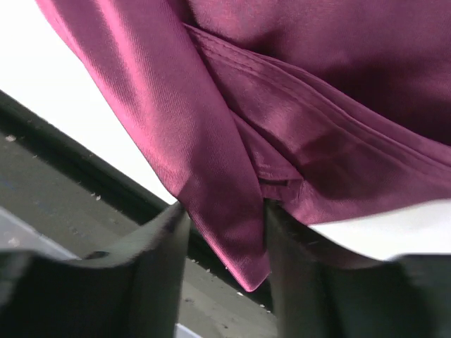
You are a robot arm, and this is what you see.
the napkin at 211,176 sideways distance from gripper (centimeters; use signs: + is right): -0.6
